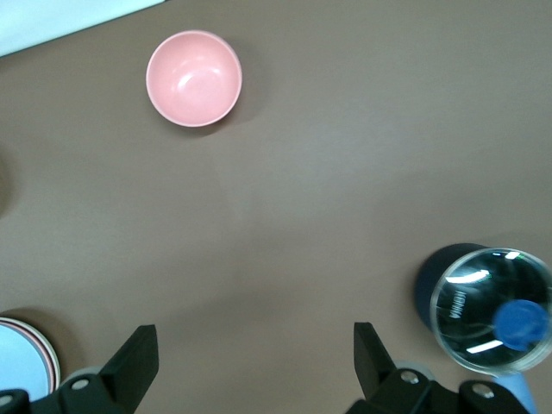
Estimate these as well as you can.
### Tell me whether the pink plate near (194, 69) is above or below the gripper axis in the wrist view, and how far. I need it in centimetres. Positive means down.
-22.8

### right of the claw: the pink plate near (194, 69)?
no

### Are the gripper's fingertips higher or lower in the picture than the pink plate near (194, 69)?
lower

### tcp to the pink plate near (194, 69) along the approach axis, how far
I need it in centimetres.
36.4

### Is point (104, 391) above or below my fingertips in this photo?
below

